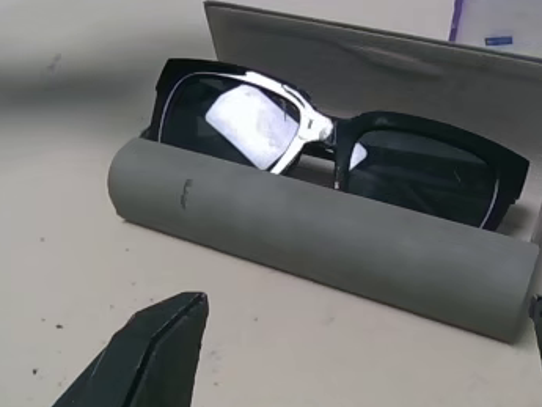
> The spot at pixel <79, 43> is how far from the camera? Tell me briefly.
Around 35.6 cm.
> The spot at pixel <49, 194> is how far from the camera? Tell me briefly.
Around 25.3 cm.
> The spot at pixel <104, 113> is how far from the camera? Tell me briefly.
Around 29.8 cm.
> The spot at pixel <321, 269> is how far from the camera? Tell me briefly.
Around 20.5 cm.
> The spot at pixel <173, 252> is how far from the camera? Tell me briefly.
Around 22.4 cm.
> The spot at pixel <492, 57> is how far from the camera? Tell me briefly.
Around 22.0 cm.
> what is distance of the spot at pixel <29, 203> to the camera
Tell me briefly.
It's roughly 25.0 cm from the lens.
